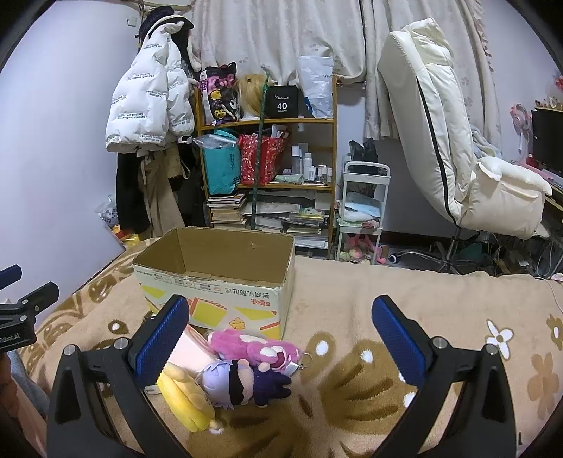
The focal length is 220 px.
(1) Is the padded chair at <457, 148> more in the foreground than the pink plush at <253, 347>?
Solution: no
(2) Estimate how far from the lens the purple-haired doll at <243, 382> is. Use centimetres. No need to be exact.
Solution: 20
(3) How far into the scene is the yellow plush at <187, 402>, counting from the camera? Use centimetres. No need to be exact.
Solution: 15
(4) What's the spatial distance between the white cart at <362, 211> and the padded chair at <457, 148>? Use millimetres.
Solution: 508
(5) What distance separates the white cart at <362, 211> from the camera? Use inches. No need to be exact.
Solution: 36
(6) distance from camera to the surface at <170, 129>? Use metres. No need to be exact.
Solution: 0.86
